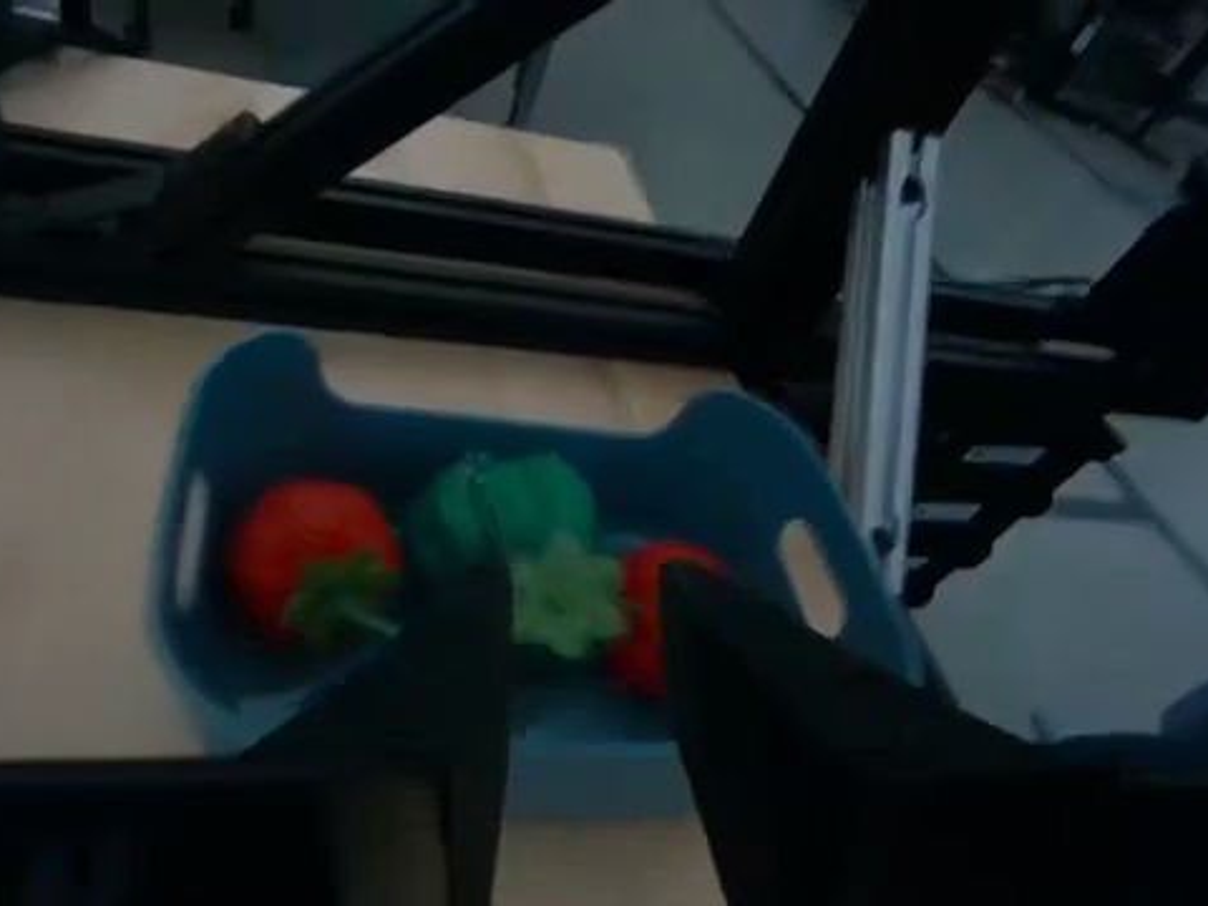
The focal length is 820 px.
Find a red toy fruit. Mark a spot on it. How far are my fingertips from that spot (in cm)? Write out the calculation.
Where the fingertips would meet: at (587, 603), depth ≈ 11.0 cm
Red toy fruit: at (313, 549), depth ≈ 19.4 cm
Forward = object depth - fingertip depth = 19.4 - 11.0 = 8.4 cm
Right of the fingertips ≈ -5.7 cm
Down from the fingertips ≈ 0.2 cm
Distance = √(forward² + right² + down²) = √(8.4² + (-5.7)² + 0.2²) = 10.2 cm
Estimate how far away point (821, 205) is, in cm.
27.7
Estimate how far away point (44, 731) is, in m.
0.171
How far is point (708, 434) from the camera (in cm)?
22.2
